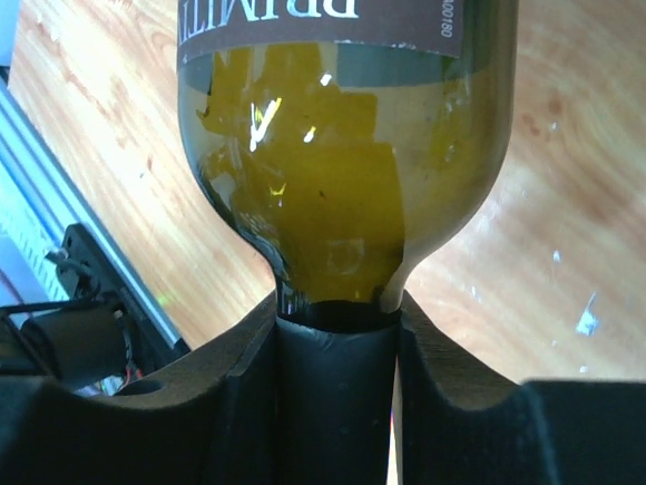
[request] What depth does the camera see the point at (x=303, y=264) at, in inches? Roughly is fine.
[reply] 4 inches.
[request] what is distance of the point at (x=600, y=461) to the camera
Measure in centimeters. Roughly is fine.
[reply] 3 centimeters.
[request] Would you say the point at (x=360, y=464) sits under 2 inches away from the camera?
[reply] No.
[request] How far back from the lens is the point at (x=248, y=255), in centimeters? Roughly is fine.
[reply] 30 centimeters.
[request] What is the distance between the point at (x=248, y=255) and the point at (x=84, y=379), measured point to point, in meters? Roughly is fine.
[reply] 0.17 meters.
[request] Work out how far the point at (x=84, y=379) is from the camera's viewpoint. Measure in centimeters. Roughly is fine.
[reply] 36 centimeters.
